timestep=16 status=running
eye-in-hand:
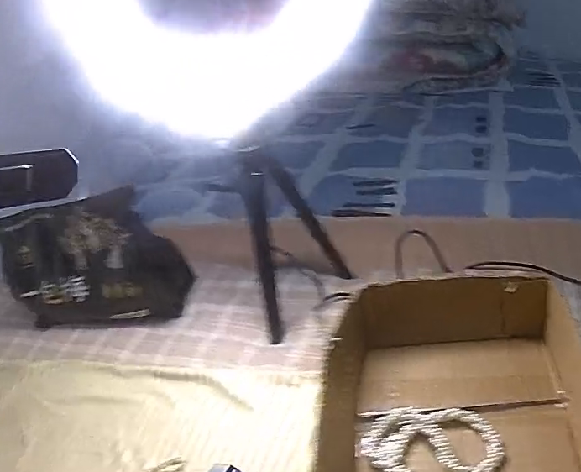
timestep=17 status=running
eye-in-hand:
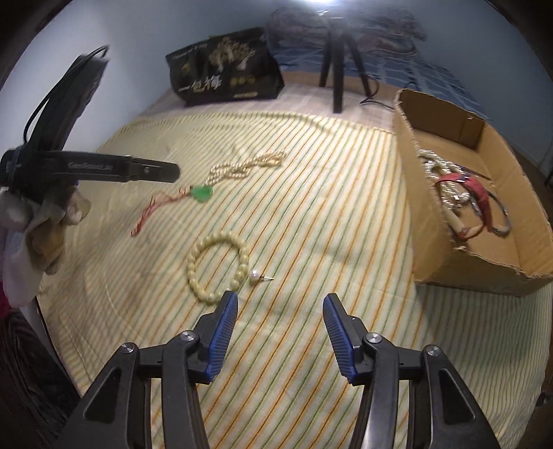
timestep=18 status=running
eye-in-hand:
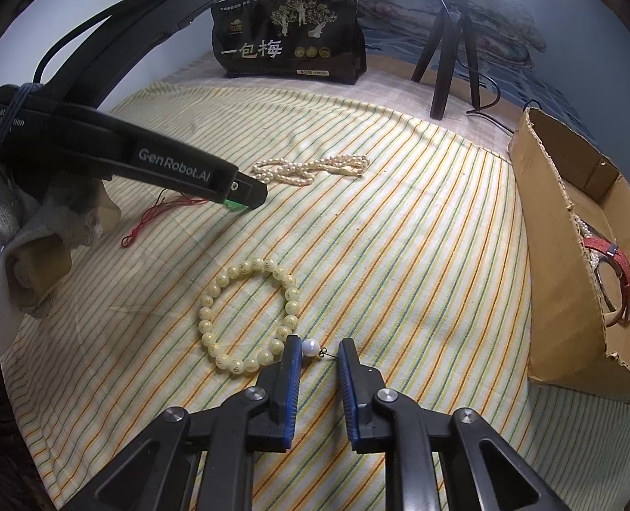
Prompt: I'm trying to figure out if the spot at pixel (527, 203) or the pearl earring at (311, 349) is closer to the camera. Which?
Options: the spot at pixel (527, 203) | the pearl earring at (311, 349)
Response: the pearl earring at (311, 349)

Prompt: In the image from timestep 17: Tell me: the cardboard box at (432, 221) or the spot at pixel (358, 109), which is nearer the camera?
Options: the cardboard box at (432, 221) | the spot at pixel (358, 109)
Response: the cardboard box at (432, 221)

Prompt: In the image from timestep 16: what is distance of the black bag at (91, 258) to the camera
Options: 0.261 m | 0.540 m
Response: 0.540 m

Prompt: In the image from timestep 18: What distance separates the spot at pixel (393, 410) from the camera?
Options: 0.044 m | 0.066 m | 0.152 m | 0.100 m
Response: 0.066 m

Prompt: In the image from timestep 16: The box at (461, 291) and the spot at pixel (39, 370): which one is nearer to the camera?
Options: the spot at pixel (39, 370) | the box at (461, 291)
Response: the box at (461, 291)

